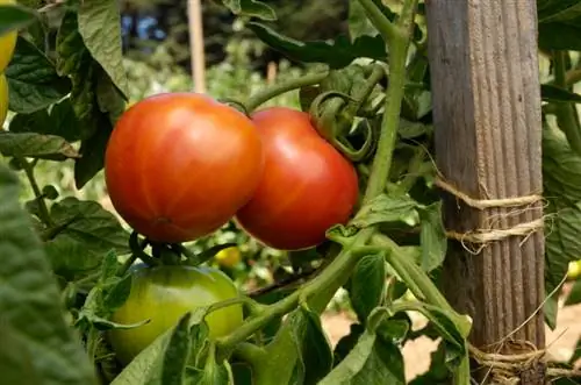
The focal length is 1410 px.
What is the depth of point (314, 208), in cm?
67.9
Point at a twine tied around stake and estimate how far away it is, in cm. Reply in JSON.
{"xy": [489, 229], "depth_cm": 67.8}
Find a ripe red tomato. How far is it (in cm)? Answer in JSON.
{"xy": [181, 165], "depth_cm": 63.3}
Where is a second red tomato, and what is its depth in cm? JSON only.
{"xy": [298, 184], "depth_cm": 67.6}
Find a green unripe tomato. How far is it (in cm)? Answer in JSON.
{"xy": [171, 305], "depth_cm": 64.6}
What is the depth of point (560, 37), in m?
0.749
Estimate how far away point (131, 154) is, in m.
0.637
